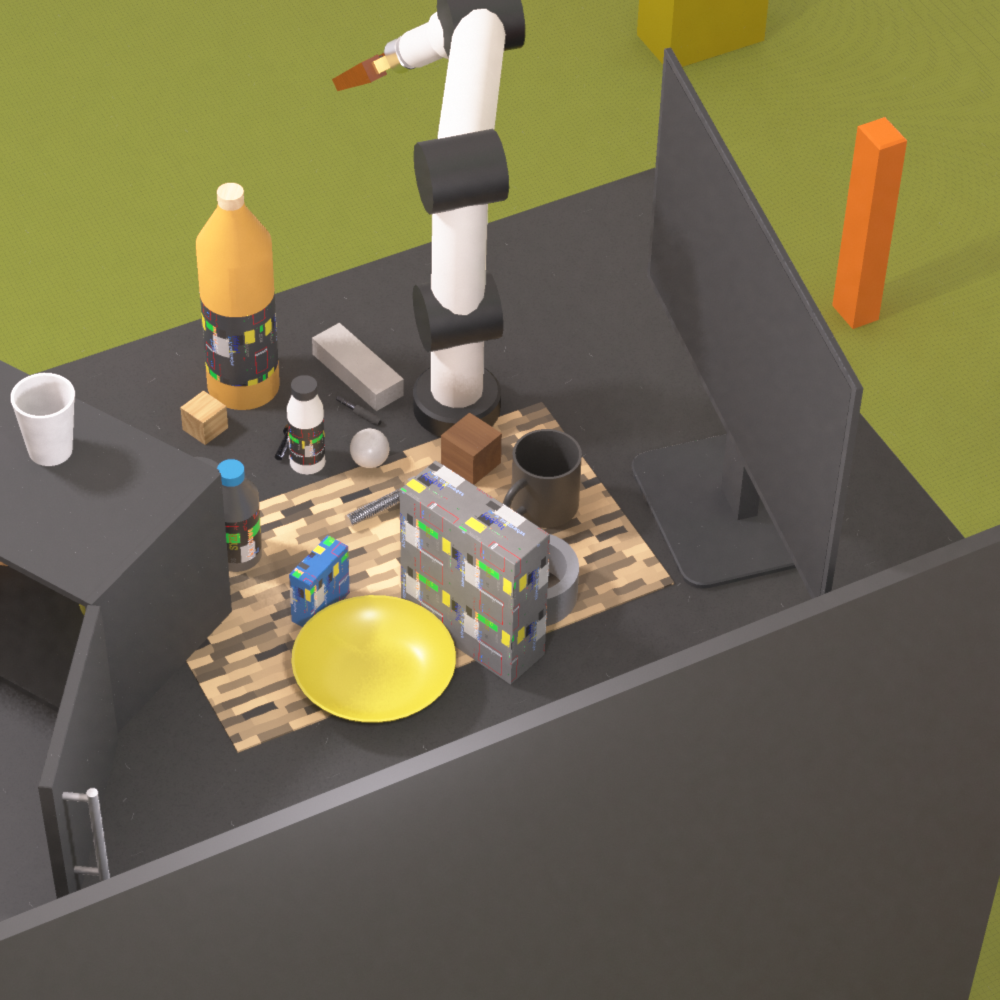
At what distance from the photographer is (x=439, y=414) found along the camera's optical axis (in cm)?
339.5

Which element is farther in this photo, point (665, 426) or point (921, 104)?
point (921, 104)

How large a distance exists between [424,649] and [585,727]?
1.134ft

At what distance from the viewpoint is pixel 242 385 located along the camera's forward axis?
3.416 m

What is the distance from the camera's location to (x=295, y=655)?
3.138 m

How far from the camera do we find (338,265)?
4917 mm

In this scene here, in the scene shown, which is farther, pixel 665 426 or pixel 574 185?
pixel 574 185

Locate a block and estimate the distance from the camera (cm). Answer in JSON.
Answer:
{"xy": [471, 448], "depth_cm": 333.6}

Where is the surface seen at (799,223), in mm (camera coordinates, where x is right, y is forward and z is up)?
(528, 5012, 487)

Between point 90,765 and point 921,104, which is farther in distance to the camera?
point 921,104

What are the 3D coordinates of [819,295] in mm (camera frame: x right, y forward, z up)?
(549, 4887, 352)

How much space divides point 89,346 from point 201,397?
55.53 inches

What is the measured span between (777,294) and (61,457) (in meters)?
0.785

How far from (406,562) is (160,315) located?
1770 mm

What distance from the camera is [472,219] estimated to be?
10.433 ft

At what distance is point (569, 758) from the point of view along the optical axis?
290.9 cm

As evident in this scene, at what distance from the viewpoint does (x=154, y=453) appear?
10.093 ft

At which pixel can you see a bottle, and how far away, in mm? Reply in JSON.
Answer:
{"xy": [238, 304], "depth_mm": 3319}

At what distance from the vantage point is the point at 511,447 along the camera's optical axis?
3.408 metres
